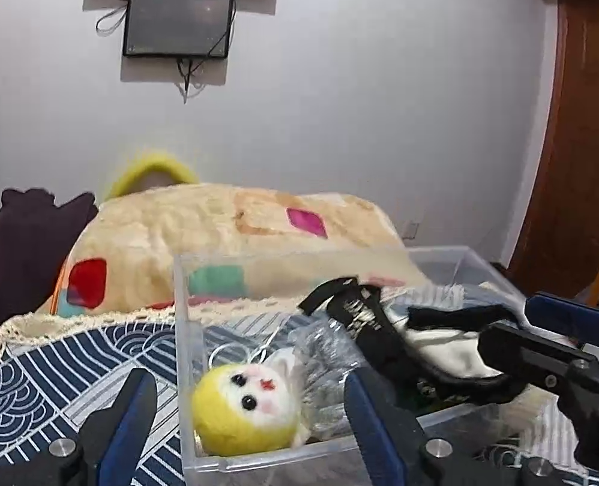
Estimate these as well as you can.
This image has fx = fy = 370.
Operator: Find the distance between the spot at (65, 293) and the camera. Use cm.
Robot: 51.0 cm
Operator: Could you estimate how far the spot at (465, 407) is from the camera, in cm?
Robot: 15.4 cm
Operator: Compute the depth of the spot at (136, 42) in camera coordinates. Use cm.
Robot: 112.5 cm
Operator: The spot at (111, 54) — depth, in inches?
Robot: 46.0 in
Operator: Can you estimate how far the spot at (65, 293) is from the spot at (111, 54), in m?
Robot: 1.108 m
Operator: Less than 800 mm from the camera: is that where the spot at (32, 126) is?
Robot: no
